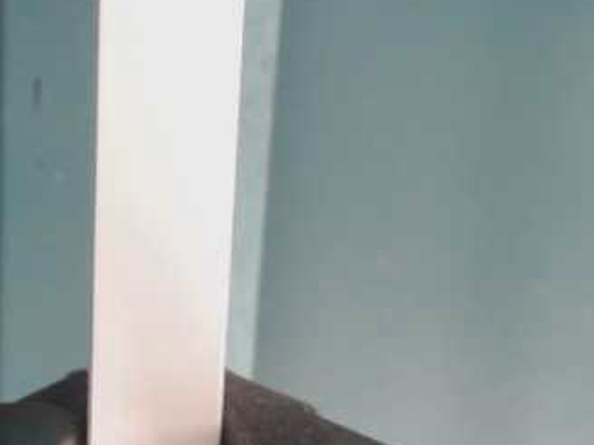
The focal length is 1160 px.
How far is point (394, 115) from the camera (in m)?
0.266
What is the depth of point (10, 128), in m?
0.263
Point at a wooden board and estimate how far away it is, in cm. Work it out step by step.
Pixel: (164, 265)
Edge pixels: (94, 313), (229, 315)
Span in the image = √((229 - 94)² + (315 - 313)²) = 135 px
True span ≈ 1.4 cm
Distance = focal length × true span / span in the image = 1160 × 1.4 / 135 = 12.0 cm
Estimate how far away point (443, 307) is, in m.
0.278
